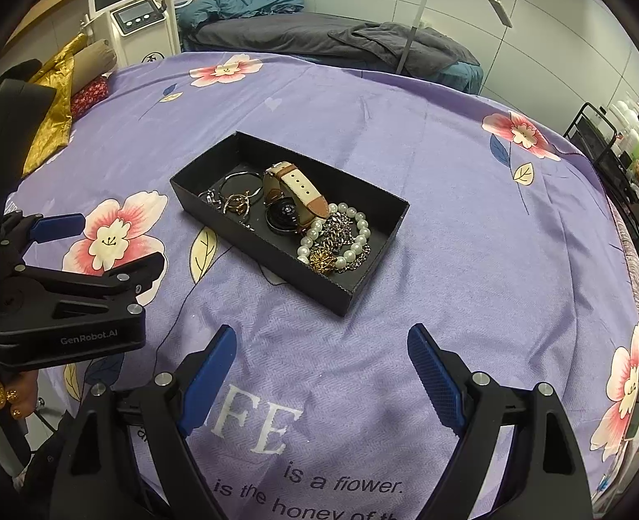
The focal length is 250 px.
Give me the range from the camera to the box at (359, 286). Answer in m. 0.158
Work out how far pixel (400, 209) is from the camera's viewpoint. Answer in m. 0.196
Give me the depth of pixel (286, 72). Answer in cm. 40.7
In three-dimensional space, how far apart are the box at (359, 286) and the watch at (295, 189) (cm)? 8.1
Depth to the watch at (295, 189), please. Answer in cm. 17.6
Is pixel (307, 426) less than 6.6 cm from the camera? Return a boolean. False
